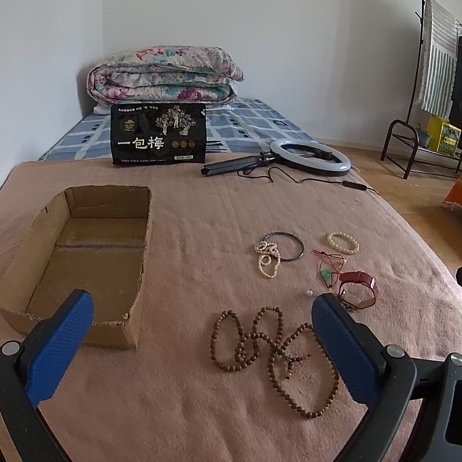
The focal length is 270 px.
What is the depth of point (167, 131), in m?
0.619
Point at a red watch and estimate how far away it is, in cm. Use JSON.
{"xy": [357, 277], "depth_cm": 28.8}
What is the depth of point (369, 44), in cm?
139.3
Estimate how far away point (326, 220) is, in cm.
45.9
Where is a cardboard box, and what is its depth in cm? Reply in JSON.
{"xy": [88, 240], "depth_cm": 41.4}
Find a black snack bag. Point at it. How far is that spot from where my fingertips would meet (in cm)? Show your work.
Where the fingertips would meet: pixel (199, 286), depth ≈ 13.1 cm
Black snack bag: pixel (147, 132), depth ≈ 61.1 cm
Ahead = object depth - fingertip depth = 61.1 - 13.1 = 48.0 cm
Right of the fingertips ≈ -12.7 cm
Down from the fingertips ≈ -24.1 cm
Distance = sqrt(ahead^2 + right^2 + down^2) = sqrt(48.0^2 + (-12.7)^2 + (-24.1)^2) = 55.2 cm
